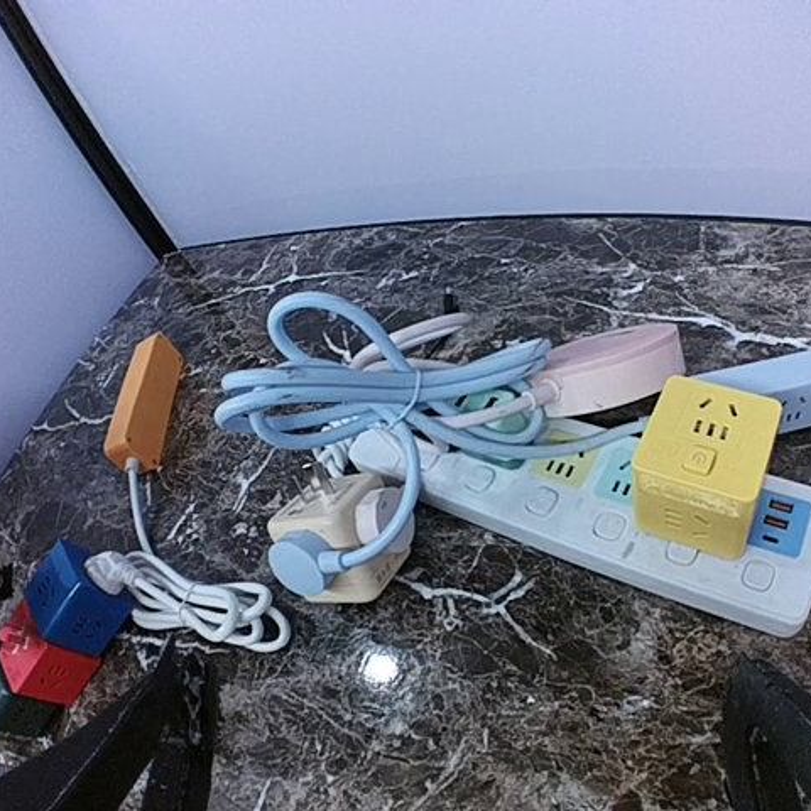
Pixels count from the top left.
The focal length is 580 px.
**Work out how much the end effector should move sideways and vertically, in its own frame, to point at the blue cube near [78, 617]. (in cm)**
Left 29.2 cm and down 19.3 cm.

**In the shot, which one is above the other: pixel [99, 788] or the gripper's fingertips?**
The gripper's fingertips.

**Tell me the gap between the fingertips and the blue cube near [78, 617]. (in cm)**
38.9 cm.

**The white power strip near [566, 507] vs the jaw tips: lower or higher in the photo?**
Higher.

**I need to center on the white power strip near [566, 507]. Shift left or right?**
Right.

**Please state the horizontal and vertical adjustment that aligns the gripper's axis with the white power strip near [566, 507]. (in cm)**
Right 4.6 cm and down 9.8 cm.

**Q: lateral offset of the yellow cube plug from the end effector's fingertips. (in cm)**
Right 9.5 cm.

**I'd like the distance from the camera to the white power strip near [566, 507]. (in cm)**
31.4 cm.

